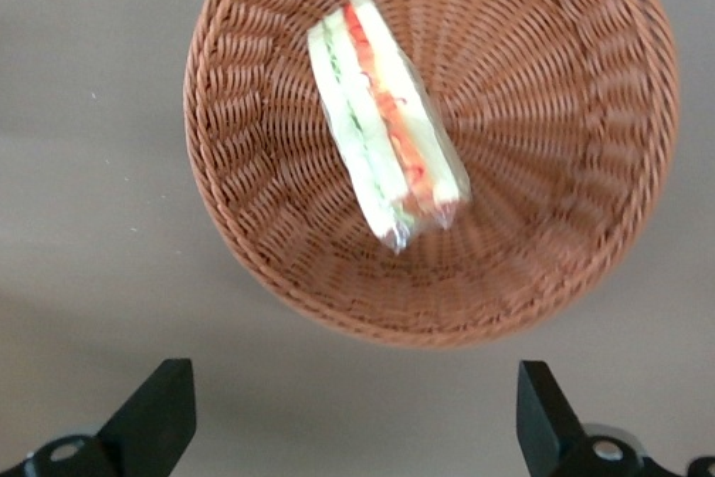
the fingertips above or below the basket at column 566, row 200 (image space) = Below.
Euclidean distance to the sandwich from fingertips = 146mm.
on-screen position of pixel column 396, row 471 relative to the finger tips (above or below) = Below.
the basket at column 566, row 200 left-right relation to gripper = Right.
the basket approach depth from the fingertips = 214mm.
